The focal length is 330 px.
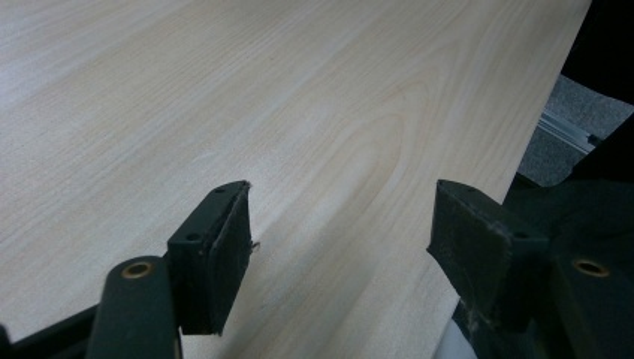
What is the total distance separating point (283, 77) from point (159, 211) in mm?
87

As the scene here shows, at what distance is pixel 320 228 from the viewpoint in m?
0.130

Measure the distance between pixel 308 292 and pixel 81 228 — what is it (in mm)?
85

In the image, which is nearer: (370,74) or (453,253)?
(453,253)

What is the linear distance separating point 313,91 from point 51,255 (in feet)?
0.408

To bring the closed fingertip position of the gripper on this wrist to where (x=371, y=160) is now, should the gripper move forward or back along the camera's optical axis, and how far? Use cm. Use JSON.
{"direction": "forward", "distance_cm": 3.6}

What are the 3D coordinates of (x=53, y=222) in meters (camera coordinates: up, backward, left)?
(-0.015, -0.115, 0.094)

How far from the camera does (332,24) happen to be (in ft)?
0.618

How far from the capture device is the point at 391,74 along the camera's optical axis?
17.8 cm

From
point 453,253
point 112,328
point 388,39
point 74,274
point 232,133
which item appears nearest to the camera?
point 112,328

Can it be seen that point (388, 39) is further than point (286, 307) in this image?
Yes

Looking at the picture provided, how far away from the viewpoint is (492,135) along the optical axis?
169mm

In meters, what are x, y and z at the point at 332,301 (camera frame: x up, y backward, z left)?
(-0.044, -0.118, -0.006)

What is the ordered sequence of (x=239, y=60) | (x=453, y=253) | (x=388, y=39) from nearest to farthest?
(x=453, y=253)
(x=239, y=60)
(x=388, y=39)

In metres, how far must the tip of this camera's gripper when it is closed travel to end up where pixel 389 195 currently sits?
0.037

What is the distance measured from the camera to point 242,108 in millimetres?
151

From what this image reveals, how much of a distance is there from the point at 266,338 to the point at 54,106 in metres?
0.129

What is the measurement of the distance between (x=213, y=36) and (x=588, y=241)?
11.34 inches

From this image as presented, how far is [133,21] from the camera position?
165 millimetres

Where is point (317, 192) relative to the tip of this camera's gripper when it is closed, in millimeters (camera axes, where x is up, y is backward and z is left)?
(2, -24, 9)

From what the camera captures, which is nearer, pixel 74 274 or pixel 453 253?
pixel 453 253

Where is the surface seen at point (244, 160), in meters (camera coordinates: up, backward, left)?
(0.008, -0.138, 0.031)

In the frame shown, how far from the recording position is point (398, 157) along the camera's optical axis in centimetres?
15.3

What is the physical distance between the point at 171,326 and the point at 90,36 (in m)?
0.165

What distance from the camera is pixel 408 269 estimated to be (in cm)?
12.8

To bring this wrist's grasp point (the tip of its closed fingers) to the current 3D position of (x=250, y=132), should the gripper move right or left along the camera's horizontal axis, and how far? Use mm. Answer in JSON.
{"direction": "left", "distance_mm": 39}

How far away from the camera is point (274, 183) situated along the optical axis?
0.136 meters
